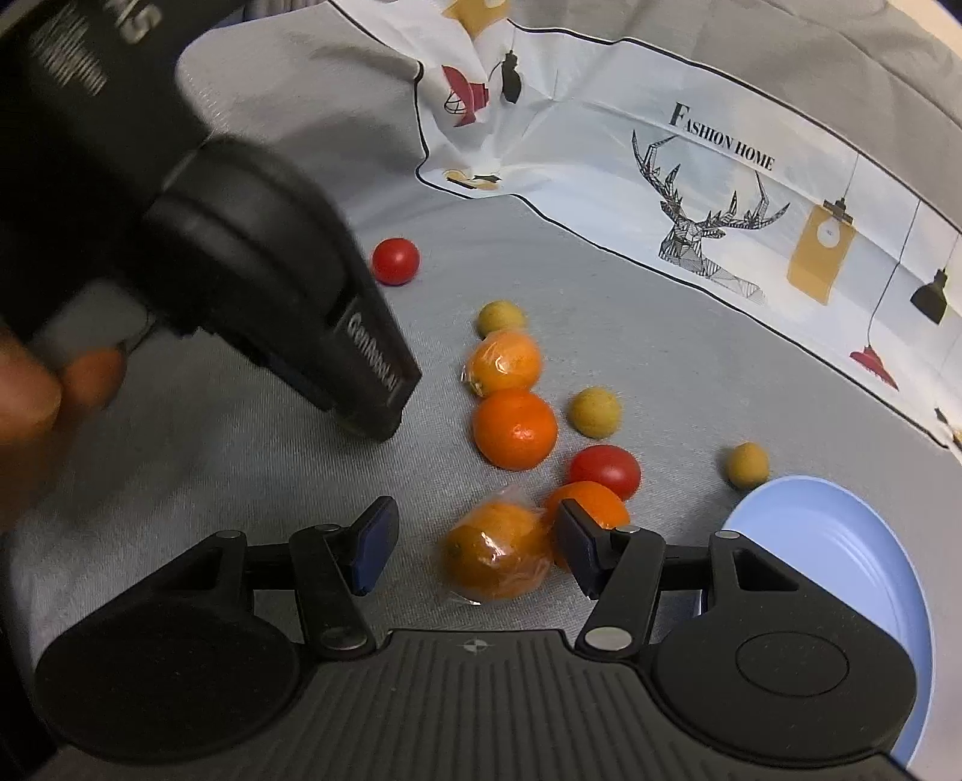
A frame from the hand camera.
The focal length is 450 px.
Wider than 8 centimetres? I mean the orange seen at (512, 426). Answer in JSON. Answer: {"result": false}
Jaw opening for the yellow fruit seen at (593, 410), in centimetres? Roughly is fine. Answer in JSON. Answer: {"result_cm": 3}
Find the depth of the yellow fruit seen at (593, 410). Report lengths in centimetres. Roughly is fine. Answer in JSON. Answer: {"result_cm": 22}
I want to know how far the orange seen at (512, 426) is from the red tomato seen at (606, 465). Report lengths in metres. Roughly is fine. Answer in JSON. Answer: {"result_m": 0.05}
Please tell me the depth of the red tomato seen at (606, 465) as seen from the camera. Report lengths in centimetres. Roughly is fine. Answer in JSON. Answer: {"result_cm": 20}
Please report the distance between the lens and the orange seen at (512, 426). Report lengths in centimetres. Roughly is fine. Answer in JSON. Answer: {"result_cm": 20}
